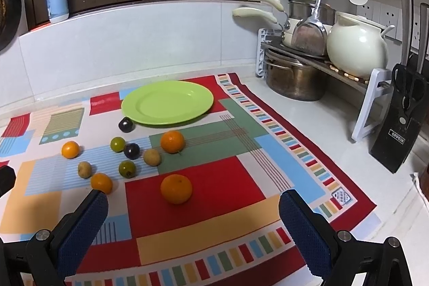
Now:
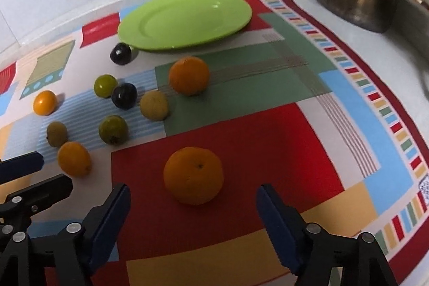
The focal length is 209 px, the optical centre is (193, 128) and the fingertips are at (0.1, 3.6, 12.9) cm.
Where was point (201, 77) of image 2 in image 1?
[180, 142]
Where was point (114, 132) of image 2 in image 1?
[129, 169]
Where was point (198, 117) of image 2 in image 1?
[178, 164]
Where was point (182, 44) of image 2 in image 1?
[167, 121]
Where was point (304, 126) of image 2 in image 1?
[240, 168]
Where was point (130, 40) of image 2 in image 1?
[130, 115]
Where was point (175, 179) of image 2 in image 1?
[167, 188]
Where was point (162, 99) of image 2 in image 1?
[156, 153]
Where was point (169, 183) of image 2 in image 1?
[164, 191]
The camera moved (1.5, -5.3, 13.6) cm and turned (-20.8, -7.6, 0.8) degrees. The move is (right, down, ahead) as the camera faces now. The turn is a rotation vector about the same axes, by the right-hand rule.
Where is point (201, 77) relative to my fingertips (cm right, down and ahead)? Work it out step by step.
Same point in image 1: (180, 142)
Lens distortion: small
Without the rotation = (180, 142) rotated by (20.8, 7.6, -0.8) degrees = (208, 64)
Parallax in y = 64 - 77 = -13 px
Pixels from centre = 64 - 128 = -64 px
Depth = (focal length * move down - pixels from centre * move ahead) / parallax = (209 * (-5.3) - (-64) * 13.6) / (-13) = (-1107.7 - (-870.4)) / (-13) = -237.3 / (-13) = 18.3 cm
Right of the camera ~ 0.8 cm
Down from the camera ~ -4.6 cm
Offset = (right, down, depth) - fingertips = (0.8, -4.6, 18.3) - (0.1, 3.6, 12.9) = (0.7, -8.2, 5.4) cm
Would the fingertips close on that exact spot? no
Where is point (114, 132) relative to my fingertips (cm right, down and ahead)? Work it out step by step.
Same point in image 1: (129, 169)
Lens distortion: small
Without the rotation = (129, 169) rotated by (20.8, 7.6, -0.8) degrees = (159, 93)
Parallax in x = 159 - 114 = 45 px
Pixels from centre = 159 - 193 = -34 px
Depth = (focal length * move right - pixels from centre * move ahead) / parallax = (209 * 1.5 - (-34) * 13.6) / 45 = (313.5 - (-462.4)) / 45 = 775.9 / 45 = 17.2 cm
Right of the camera ~ -6.9 cm
Down from the camera ~ 0.3 cm
Offset = (right, down, depth) - fingertips = (-6.9, 0.3, 17.2) - (0.1, 3.6, 12.9) = (-7.0, -3.3, 4.3) cm
Would the fingertips close on that exact spot? no
